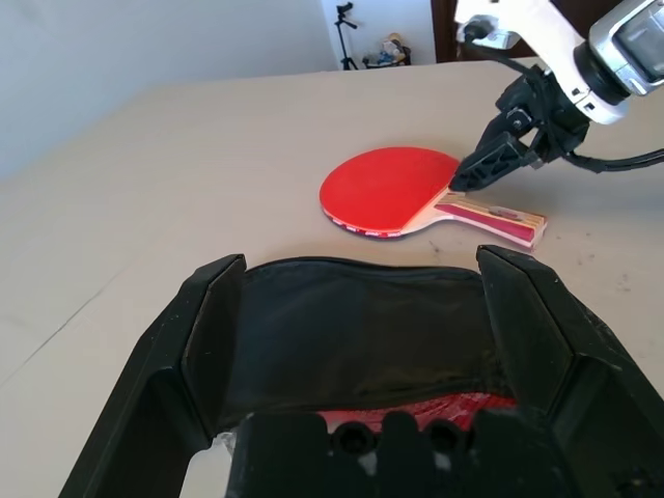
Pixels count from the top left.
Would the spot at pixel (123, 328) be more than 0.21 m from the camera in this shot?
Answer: Yes.
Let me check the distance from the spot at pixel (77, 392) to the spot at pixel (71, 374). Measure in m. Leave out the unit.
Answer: 0.026
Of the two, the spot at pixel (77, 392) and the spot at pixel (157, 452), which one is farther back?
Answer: spot at pixel (77, 392)
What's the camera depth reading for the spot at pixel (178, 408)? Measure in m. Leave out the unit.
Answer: 0.084
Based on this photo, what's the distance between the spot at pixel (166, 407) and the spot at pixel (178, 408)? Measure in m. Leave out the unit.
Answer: 0.003
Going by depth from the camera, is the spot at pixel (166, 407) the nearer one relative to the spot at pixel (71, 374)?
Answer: Yes.
